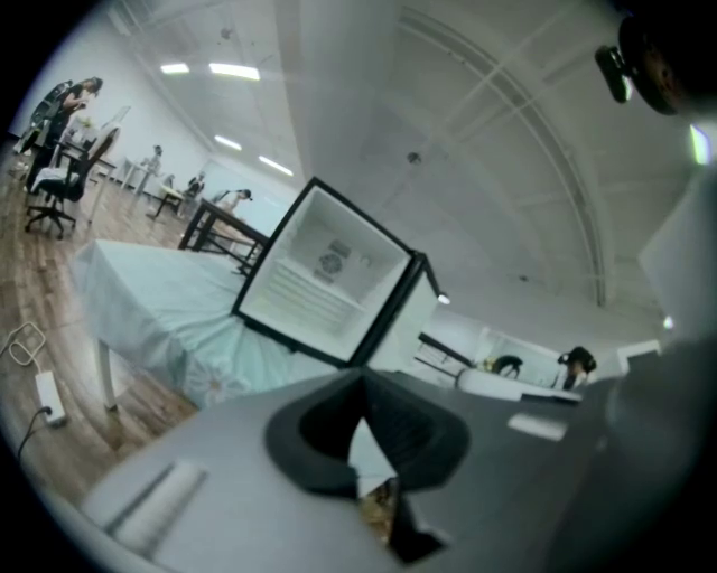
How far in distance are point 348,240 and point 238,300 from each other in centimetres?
45.7

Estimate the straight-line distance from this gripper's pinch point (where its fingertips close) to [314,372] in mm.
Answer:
400

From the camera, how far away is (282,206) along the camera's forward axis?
3778 mm

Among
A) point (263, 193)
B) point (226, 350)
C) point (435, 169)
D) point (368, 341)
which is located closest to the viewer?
point (226, 350)

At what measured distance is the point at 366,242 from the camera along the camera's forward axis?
1.964 ft

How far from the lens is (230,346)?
1.024ft

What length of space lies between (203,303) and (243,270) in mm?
468

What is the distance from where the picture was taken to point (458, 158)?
5.595ft

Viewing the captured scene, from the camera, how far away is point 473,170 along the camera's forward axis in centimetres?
174.5

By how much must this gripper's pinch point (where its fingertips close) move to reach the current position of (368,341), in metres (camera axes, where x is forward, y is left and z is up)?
(0.399, -0.017, -0.121)

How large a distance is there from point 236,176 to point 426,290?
5.212 metres

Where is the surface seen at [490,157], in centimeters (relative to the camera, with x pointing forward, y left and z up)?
(147.5, -161.9, 160.7)

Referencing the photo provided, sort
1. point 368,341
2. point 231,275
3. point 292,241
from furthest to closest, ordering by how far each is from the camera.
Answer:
point 231,275
point 292,241
point 368,341

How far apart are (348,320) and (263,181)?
15.412 ft

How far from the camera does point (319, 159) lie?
1.985 metres

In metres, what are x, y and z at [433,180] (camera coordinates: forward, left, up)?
(2.132, -1.073, 1.552)

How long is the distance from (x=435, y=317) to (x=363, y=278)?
16.209ft

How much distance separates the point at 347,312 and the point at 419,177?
242.9cm

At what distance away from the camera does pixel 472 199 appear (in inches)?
83.44

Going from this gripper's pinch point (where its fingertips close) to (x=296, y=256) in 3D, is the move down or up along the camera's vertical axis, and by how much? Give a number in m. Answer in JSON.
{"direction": "up", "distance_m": 0.166}

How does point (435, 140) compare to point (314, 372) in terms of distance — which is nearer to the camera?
point (314, 372)

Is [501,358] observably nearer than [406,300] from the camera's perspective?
No

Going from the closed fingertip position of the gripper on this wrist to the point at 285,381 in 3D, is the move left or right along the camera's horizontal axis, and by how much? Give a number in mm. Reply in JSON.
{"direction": "left", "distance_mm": 176}

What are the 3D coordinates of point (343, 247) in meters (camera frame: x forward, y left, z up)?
(0.675, 0.068, 0.155)

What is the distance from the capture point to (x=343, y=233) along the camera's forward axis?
637mm

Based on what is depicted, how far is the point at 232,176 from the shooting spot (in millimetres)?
3282

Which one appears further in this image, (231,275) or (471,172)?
(471,172)
